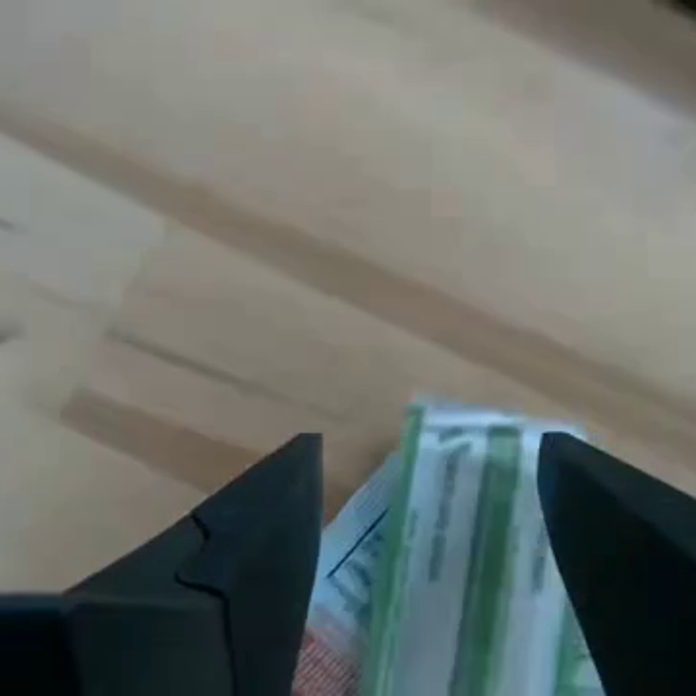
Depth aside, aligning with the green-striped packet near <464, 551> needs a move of 6 mm to the right and 22 mm down.
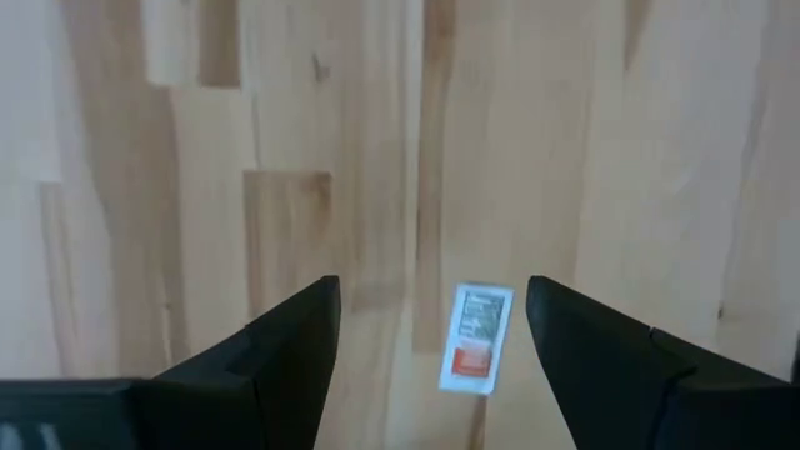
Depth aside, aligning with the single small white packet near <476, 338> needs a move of 31 mm to the right and 79 mm down.
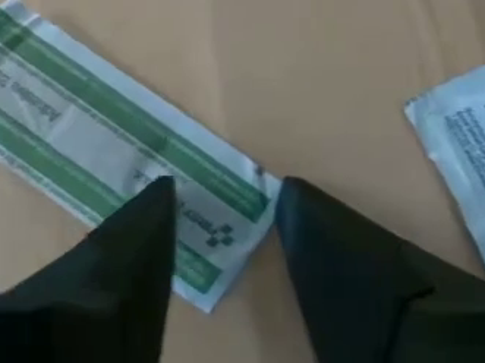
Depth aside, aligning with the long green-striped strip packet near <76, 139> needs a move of 39 mm to the left and 12 mm up.
